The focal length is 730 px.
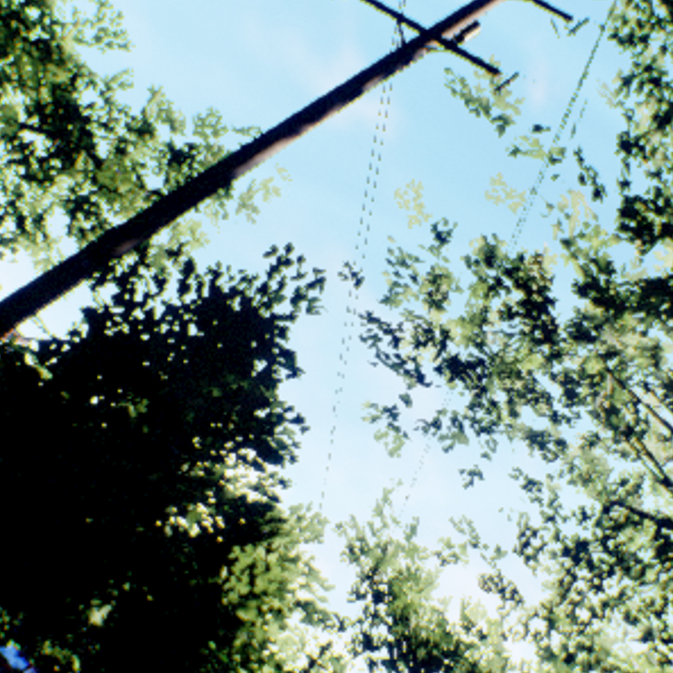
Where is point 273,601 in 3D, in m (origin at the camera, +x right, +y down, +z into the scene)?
(-1.14, 5.09, 13.70)

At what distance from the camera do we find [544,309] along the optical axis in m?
11.1

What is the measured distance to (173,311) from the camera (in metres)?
7.98

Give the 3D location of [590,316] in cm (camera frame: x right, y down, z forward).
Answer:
(383, -28, 1052)

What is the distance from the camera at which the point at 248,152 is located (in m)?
7.01

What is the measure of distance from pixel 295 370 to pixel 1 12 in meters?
23.9

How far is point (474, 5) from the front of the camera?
8.97m

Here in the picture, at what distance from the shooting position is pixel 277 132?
7.21 metres

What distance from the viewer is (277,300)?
827cm

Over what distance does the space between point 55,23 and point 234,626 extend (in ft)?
67.5

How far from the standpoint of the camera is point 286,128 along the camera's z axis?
7272 mm

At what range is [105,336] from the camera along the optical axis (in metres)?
8.62

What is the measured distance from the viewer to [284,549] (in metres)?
15.3

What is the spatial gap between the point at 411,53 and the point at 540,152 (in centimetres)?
235

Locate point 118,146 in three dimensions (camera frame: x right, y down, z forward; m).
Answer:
(-7.18, -6.35, 26.05)

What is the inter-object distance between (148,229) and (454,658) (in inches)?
1638
